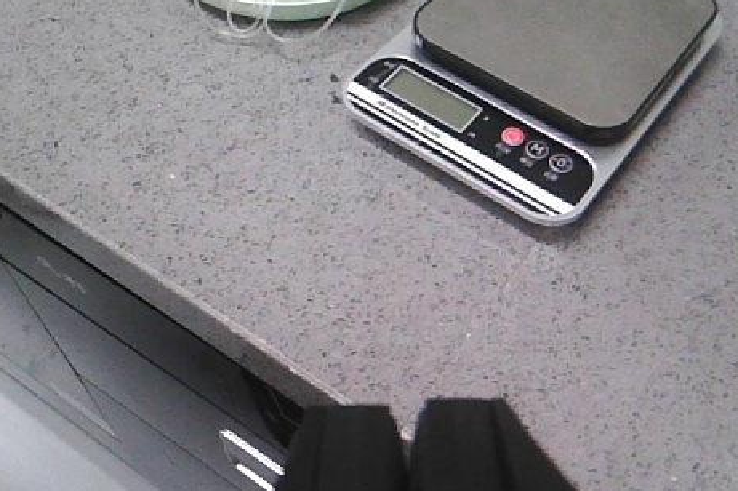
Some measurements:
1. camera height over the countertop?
32.5 centimetres
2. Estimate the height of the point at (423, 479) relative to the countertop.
23.5 centimetres
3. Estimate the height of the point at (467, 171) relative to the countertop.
2.1 centimetres
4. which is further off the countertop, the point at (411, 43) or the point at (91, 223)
the point at (411, 43)
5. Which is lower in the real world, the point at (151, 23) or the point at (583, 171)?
the point at (151, 23)
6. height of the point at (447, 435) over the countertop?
23.0 centimetres
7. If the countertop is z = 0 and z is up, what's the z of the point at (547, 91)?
3.6 centimetres
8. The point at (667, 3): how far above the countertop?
3.7 centimetres
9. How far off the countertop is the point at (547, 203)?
2.1 centimetres
